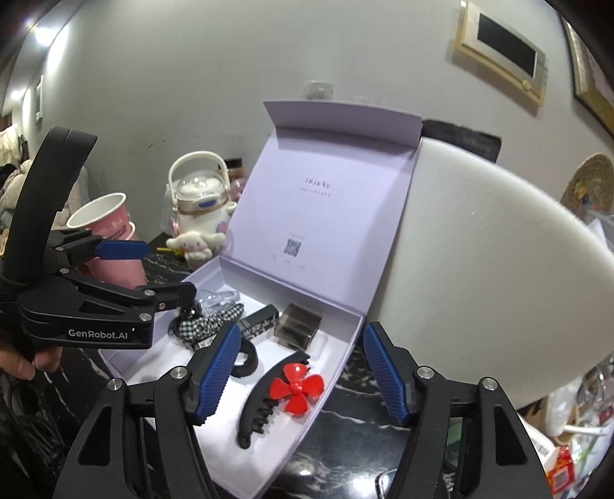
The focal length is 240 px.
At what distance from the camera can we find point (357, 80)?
0.353 metres

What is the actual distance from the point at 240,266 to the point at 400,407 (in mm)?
282

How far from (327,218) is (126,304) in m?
0.232

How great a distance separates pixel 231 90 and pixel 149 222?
58.8 cm

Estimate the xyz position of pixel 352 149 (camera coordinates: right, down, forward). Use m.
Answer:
(0.067, -0.149, 0.286)

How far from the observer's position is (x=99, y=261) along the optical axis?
0.198m

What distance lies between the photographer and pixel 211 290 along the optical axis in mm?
335

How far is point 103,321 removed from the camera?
0.083 meters

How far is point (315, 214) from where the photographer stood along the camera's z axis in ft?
0.944

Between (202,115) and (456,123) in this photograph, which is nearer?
(456,123)

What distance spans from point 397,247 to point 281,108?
25.0 cm

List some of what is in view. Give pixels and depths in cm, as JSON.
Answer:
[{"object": "red flower hair clip", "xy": [295, 387], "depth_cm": 20.8}]

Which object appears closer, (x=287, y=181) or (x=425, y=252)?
(x=425, y=252)

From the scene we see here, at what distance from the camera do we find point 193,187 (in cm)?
30.3

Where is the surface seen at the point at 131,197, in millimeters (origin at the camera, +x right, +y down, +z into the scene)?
(-660, -249, 715)

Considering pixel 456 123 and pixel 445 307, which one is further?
pixel 456 123

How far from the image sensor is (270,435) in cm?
18.8

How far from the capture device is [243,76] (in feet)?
1.312
